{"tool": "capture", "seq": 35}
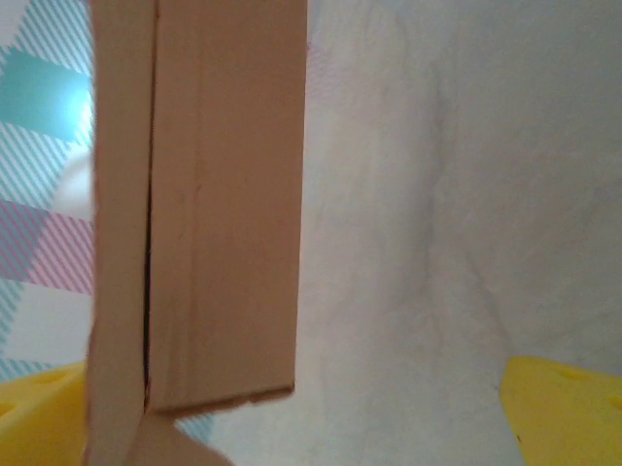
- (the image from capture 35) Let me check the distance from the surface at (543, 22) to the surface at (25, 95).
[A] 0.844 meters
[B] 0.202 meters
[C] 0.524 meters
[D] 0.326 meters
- C
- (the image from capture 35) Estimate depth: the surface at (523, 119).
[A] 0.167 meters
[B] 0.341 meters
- A
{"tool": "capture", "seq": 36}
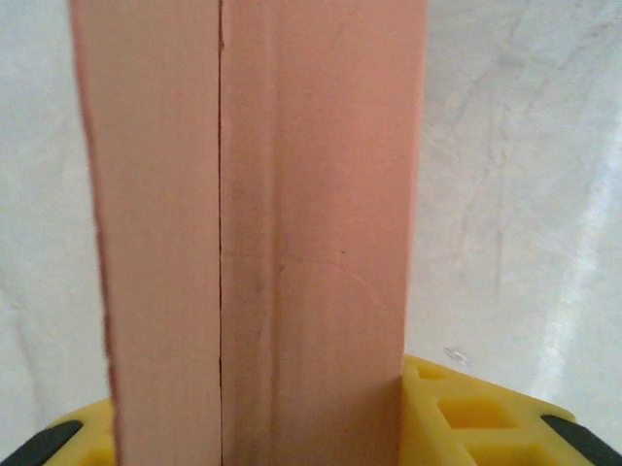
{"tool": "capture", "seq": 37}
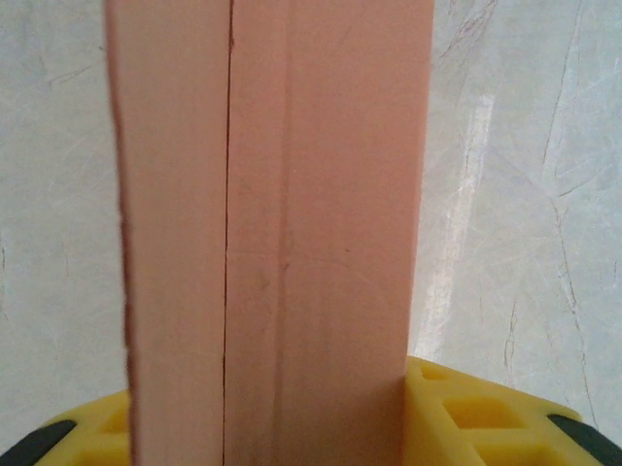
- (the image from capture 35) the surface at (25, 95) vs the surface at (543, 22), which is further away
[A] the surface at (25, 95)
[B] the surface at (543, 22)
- A
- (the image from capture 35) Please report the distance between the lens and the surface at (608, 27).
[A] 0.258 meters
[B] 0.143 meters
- B
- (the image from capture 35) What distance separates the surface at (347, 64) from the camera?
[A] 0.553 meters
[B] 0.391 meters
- B
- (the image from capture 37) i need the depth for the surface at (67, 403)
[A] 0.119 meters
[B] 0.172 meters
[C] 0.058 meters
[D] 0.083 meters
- B
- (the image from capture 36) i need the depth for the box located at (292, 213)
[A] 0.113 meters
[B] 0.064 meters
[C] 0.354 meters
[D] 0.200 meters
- B
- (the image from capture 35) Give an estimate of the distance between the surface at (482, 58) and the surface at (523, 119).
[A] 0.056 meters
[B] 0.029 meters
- A
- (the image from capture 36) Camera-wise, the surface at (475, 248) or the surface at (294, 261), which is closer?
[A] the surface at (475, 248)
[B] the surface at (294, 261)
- B
